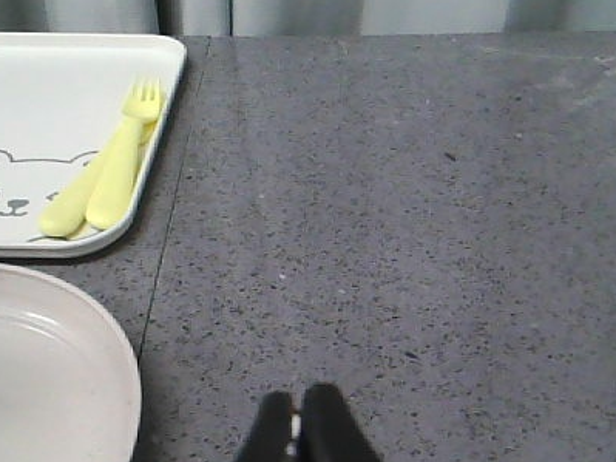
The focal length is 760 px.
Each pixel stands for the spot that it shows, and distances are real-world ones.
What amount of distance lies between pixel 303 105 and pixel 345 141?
0.181ft

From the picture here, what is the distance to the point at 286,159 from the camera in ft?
1.565

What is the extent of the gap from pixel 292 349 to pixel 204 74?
0.950ft

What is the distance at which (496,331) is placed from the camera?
359mm

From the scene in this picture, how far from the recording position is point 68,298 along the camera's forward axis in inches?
13.30

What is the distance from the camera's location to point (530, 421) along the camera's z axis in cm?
31.8

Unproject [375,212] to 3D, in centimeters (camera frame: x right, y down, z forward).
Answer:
(3.9, -1.1, 43.3)

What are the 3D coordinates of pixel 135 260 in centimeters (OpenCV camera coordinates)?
(-9.1, 1.5, 39.9)

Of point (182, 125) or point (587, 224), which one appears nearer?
point (587, 224)

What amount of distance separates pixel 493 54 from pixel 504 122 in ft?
0.351

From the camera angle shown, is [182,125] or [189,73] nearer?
[182,125]

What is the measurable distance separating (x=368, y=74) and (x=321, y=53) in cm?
5.1

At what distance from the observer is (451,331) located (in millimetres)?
359

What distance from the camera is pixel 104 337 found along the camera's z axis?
0.322 meters

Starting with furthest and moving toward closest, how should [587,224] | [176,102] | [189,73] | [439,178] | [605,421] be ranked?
[189,73] > [176,102] > [439,178] > [587,224] > [605,421]

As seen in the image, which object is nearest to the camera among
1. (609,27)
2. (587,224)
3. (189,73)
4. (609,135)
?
(587,224)

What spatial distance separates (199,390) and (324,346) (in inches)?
2.38

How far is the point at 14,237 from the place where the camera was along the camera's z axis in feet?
1.343

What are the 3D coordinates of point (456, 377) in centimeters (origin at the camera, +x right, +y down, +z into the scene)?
(6.5, 6.5, 33.6)

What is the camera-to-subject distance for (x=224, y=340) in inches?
13.92

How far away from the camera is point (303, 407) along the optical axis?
0.347 feet

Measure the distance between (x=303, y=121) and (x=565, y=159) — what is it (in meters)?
0.171

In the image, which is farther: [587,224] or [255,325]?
[587,224]
